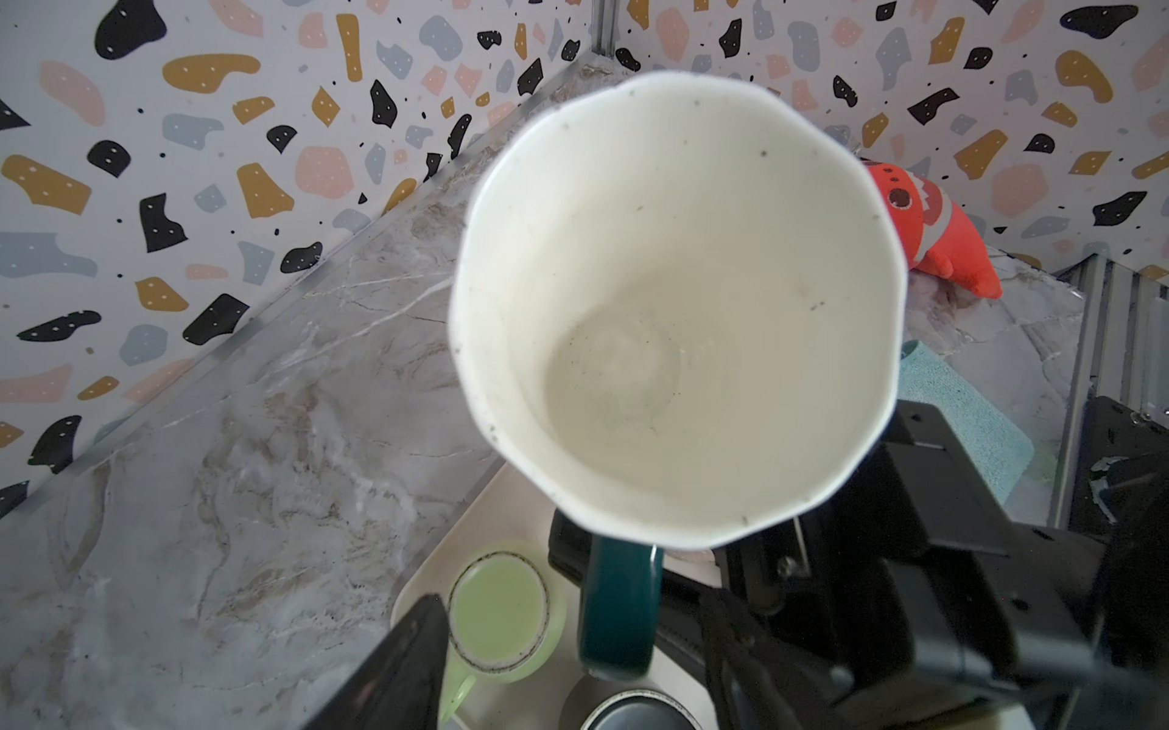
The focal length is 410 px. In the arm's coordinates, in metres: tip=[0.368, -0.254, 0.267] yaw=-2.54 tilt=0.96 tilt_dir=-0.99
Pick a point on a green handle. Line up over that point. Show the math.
Green handle: at (614, 657)
Going straight down, the gripper lands at: (573, 621)
Error right in the image ~ 0.009 m
Error up in the image ~ -0.006 m
Image right, in the arm's axes = (cos(yaw), sin(yaw)) = (cos(-2.54), sin(-2.54)) = (-0.824, -0.566)
Image up, in the arm's axes = (-sin(yaw), cos(yaw)) = (0.566, -0.824)
Move = error right * image right + error up * image up = 0.009 * (-0.824, -0.566) + (-0.006) * (0.566, -0.824) = (-0.011, 0.000) m
Goal = tip + move = (0.368, -0.254) + (-0.011, 0.000) = (0.357, -0.254) m
Length of the move = sqrt((-0.011)**2 + 0.000**2) = 0.011 m
Lined up already (within 0.02 m)? 0.011 < 0.02, so yes
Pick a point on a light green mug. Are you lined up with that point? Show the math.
Light green mug: at (505, 604)
Going straight down, the gripper lands at: (573, 621)
Error right in the image ~ -0.033 m
Error up in the image ~ 0.008 m
Image right, in the arm's axes = (cos(yaw), sin(yaw)) = (cos(-2.54), sin(-2.54)) = (-0.824, -0.566)
Image up, in the arm's axes = (-sin(yaw), cos(yaw)) = (0.566, -0.824)
Move = error right * image right + error up * image up = -0.033 * (-0.824, -0.566) + 0.008 * (0.566, -0.824) = (0.032, 0.012) m
Goal = tip + move = (0.368, -0.254) + (0.032, 0.012) = (0.400, -0.242) m
Length of the move = sqrt(0.032**2 + 0.012**2) = 0.034 m
Lined up (within 0.02 m)? 0.034 >= 0.02, so no
